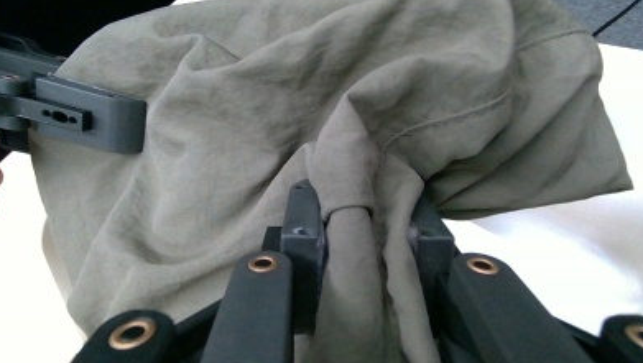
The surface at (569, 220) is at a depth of 19.8 cm.
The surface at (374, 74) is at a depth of 9.3 cm.
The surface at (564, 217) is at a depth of 20.0 cm.
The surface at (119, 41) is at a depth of 13.8 cm.
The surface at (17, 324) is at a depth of 29.5 cm.
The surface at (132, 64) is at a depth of 13.9 cm.
